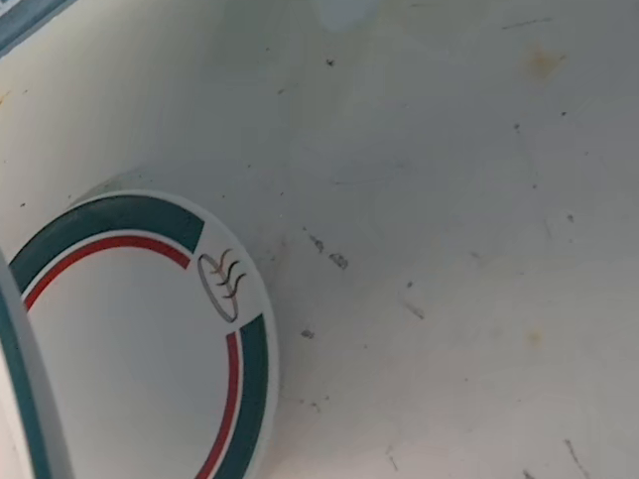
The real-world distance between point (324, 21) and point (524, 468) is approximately 205 millimetres.
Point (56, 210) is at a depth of 372 millimetres.
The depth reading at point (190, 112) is 362 millimetres.
